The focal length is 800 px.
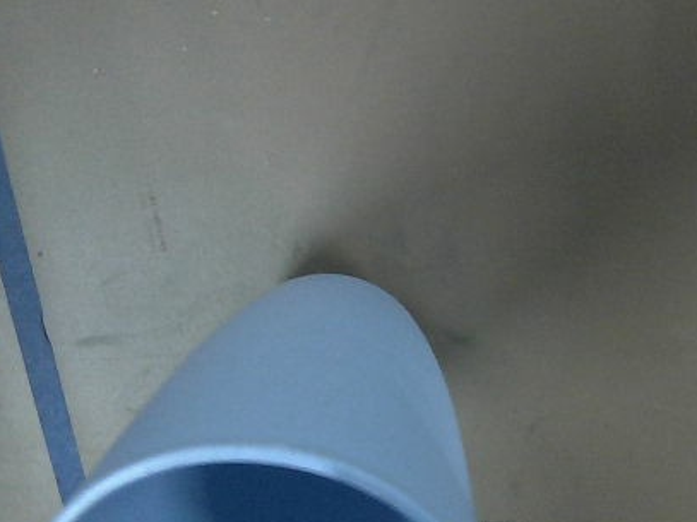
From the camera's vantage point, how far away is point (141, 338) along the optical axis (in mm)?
245

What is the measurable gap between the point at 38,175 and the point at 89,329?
0.048 m

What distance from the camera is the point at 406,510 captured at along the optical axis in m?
0.120

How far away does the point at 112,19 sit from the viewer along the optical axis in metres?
0.214

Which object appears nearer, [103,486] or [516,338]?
[103,486]

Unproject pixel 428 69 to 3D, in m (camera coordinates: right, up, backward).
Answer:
(0.021, 0.050, -0.208)

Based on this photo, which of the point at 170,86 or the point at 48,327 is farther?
the point at 48,327

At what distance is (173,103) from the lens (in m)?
0.219

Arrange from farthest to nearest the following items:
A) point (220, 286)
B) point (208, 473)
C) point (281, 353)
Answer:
point (220, 286)
point (208, 473)
point (281, 353)

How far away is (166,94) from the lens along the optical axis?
0.219 metres

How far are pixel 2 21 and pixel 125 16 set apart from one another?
33mm

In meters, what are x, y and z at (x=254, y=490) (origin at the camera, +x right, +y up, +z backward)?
(-0.023, -0.056, -0.195)

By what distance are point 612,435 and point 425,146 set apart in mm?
106

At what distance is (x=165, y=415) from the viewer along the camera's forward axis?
5.28 inches

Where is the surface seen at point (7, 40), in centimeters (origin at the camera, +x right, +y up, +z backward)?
(-8.9, 5.8, -21.9)

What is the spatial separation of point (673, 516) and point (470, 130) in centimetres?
14.0

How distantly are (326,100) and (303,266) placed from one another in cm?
4.8

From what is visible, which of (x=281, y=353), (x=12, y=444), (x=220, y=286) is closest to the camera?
(x=281, y=353)

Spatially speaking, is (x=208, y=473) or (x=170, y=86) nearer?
(x=208, y=473)

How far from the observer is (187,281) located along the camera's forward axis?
236 mm

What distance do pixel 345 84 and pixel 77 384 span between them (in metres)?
0.125

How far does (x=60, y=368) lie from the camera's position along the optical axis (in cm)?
25.1

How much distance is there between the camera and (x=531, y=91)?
0.679ft
